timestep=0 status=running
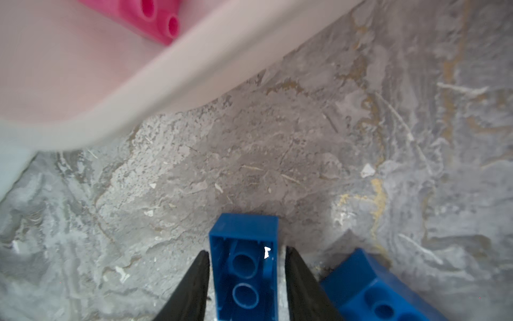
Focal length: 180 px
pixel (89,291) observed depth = 6.0 inches.
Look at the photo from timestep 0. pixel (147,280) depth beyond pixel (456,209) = 2.1 inches.
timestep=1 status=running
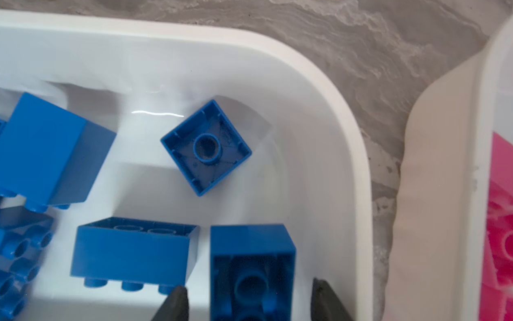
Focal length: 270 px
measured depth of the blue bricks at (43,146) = 4.5 inches.
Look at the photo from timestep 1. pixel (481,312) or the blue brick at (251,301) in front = The blue brick at (251,301).
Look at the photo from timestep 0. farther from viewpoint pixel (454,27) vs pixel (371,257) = Pixel (371,257).
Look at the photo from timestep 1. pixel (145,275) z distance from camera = 4.6 inches.
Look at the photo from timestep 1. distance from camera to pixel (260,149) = 5.9 inches.
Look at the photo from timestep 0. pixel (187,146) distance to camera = 4.1 inches.
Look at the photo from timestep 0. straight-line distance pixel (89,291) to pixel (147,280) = 2.6 inches.
